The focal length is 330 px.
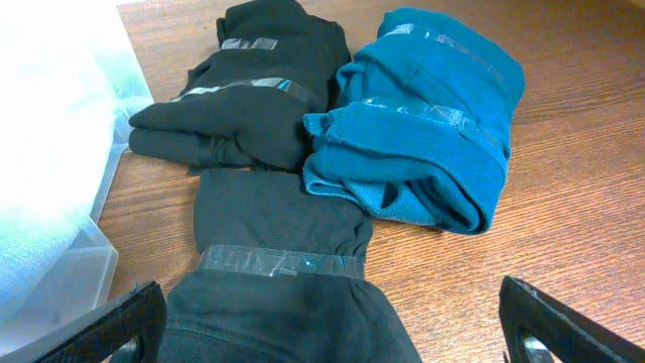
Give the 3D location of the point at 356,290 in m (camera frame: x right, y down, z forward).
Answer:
(0.021, 0.063, 0.185)

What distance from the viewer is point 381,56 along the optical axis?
10.03 inches

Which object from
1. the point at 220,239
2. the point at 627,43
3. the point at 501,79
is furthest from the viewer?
the point at 627,43

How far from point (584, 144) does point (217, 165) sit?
31.5cm

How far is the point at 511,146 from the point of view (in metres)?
0.284

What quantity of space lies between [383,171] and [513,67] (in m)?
0.184

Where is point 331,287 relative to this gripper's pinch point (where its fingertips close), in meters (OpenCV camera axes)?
(0.007, 0.025, 0.088)

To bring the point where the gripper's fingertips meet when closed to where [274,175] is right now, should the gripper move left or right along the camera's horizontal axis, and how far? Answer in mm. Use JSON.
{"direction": "left", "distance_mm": 32}

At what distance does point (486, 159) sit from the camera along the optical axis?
212 mm

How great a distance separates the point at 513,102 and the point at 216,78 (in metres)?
0.258

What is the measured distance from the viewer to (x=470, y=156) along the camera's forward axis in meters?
0.208

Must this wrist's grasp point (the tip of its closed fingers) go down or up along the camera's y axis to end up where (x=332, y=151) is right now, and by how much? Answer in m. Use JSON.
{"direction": "up", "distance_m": 0.054}

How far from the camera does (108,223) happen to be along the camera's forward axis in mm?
251

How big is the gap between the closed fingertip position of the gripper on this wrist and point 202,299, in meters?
0.106

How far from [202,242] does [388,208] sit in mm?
119

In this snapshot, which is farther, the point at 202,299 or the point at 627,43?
the point at 627,43

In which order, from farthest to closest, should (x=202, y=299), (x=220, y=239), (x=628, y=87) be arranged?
1. (x=628, y=87)
2. (x=220, y=239)
3. (x=202, y=299)

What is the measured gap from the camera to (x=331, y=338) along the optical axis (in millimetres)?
166

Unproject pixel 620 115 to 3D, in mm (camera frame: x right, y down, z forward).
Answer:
(282, -61, 304)

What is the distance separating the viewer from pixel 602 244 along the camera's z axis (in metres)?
0.225

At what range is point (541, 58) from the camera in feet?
1.201

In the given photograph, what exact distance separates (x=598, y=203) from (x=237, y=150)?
278mm

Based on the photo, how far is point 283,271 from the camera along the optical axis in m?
0.188

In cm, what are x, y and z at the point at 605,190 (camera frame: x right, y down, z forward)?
(22.3, 0.8, 25.3)

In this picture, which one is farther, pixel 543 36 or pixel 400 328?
pixel 543 36

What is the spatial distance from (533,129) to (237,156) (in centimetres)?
26.5

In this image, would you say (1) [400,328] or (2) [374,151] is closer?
(1) [400,328]
